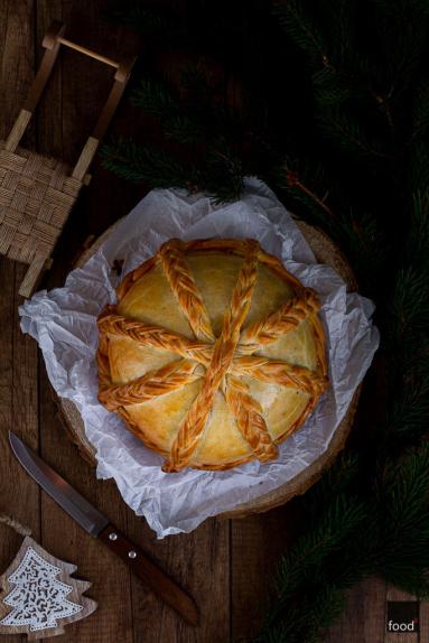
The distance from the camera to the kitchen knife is 114.2 cm.
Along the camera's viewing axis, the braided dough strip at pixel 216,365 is 94.9 cm out.
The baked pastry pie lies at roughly 95.4 cm from the camera.
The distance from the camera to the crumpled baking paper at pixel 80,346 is 106.8 cm.
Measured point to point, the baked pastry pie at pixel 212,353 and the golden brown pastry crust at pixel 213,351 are 0.2 cm apart.
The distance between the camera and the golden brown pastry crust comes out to 95.3 cm.
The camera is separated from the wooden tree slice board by 106.2 cm.
